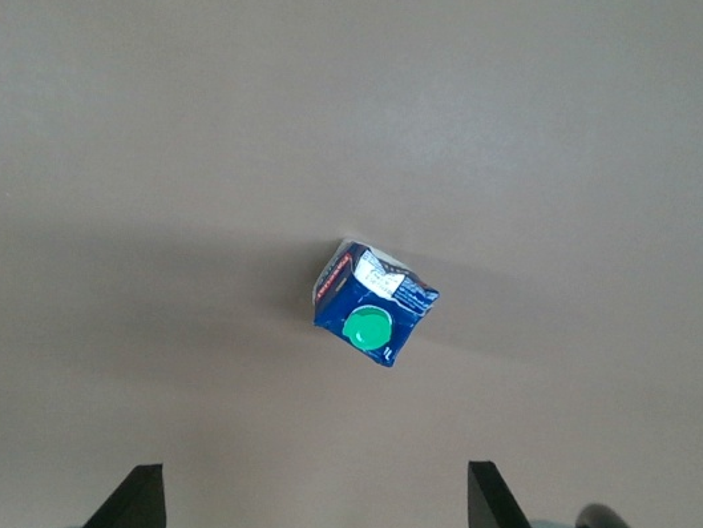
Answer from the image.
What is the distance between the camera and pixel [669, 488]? 598 millimeters
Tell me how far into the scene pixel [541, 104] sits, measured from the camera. 531 millimeters
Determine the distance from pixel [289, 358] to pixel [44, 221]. 304 millimeters
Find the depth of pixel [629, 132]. 534 millimeters
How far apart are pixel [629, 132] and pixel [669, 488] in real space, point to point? 419 millimeters
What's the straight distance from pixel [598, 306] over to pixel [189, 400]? 473 millimeters
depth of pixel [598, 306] 564 millimeters
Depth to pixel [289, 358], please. 577 millimeters
